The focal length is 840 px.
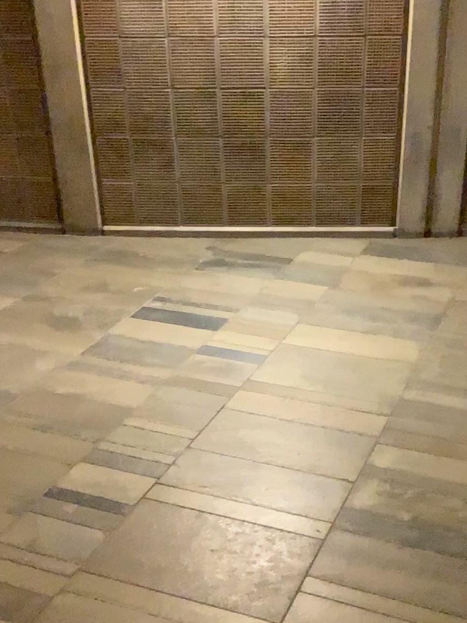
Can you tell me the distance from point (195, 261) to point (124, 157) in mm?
763

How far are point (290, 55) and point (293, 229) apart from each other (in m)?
0.94

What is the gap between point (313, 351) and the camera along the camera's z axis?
138 inches

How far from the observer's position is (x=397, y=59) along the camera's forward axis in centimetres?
440

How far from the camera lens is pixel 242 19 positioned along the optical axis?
14.5 feet

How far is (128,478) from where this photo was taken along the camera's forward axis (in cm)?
271

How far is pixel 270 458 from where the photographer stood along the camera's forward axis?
2.78 m

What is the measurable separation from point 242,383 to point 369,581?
1.19 metres

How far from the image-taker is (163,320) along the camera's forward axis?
12.6 ft

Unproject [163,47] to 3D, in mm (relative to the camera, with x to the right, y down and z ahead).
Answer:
(-361, -1376, 4499)

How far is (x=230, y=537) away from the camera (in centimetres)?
242

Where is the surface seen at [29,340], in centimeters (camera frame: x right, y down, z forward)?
(-88, 13, 370)

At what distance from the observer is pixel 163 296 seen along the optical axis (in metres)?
4.09

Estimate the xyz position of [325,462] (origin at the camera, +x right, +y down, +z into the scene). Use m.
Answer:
(0.30, 0.50, 2.75)

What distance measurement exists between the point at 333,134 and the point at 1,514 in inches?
113

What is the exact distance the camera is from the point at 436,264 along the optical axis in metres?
4.36

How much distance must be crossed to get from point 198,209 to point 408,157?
1212 mm
